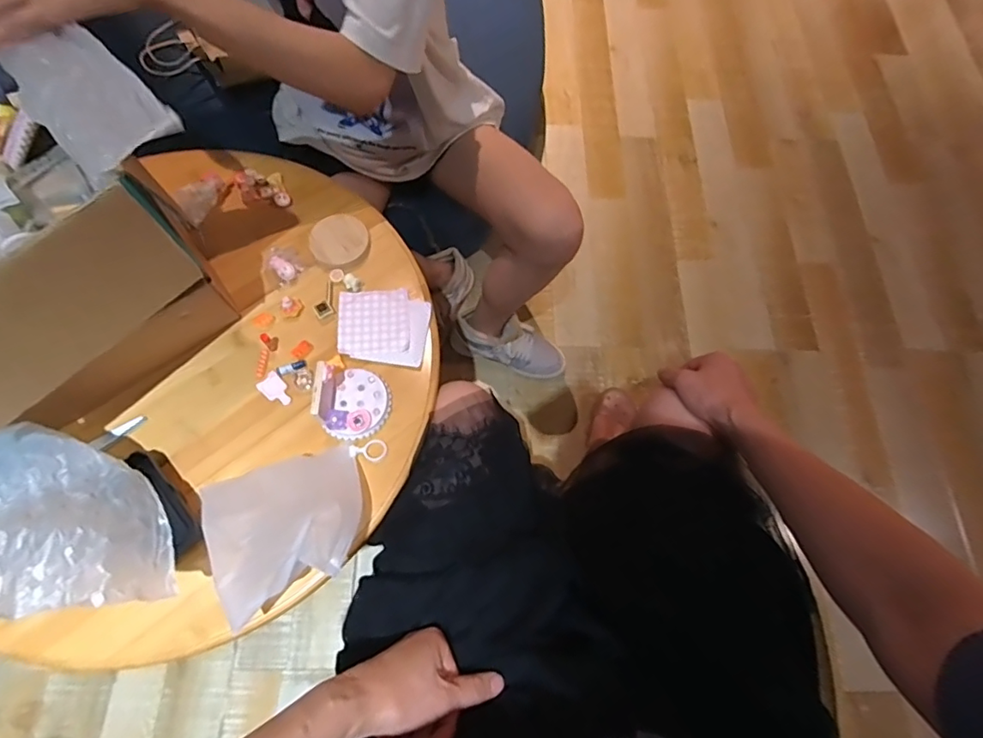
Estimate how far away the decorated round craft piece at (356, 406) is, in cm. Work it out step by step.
Edges: (351, 367), (351, 442)
Real size ≈ 7.6 cm
Size in pixels = 442 - 367 = 75 px
Focal length ≈ 520 px
Depth = focal length * real size / size in pixels = 520 * 7.6 / 75 = 52.7 cm
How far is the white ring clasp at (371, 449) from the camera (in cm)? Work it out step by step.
Edges: (351, 454), (386, 443)
Real size ≈ 3.8 cm
Size in pixels = sqrt((386 - 351)^2 + (454 - 443)^2) = 37 px
Depth = focal length * real size / size in pixels = 520 * 3.8 / 37 = 53.4 cm
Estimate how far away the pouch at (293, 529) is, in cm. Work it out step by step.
Edges: (209, 563), (366, 510)
Real size ≈ 15.3 cm
Size in pixels = sqrt((366 - 209)^2 + (563 - 510)^2) = 166 px
Depth = focal length * real size / size in pixels = 520 * 15.3 / 166 = 47.9 cm
